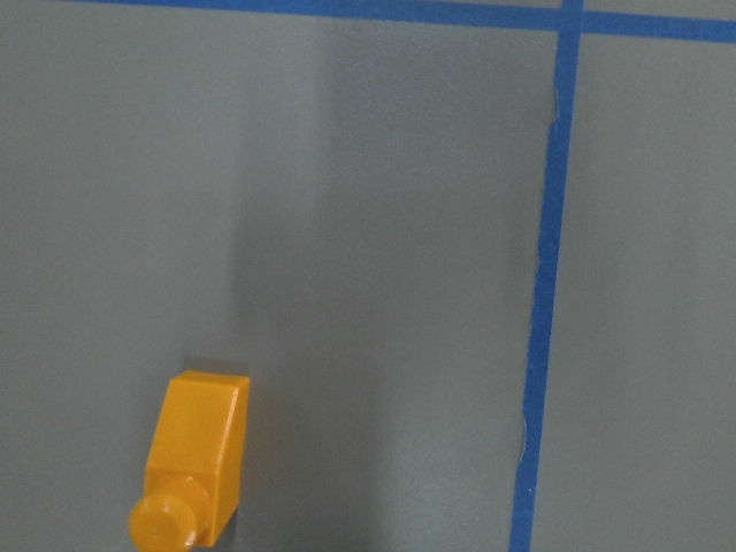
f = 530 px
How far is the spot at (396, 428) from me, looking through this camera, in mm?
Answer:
From where the picture was taken, the spot at (396, 428) is about 253 millimetres away.
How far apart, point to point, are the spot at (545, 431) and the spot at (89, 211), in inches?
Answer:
distance from the spot at (545, 431) to the spot at (89, 211) is roughly 9.5 inches
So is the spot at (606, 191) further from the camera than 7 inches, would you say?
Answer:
Yes
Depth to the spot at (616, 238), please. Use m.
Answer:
The distance from the camera to the spot at (616, 238) is 0.247 metres.
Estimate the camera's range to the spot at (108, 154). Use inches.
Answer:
The spot at (108, 154) is at a depth of 9.9 inches.
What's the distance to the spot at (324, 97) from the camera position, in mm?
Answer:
Seen from the camera, the spot at (324, 97) lies at a depth of 248 millimetres.
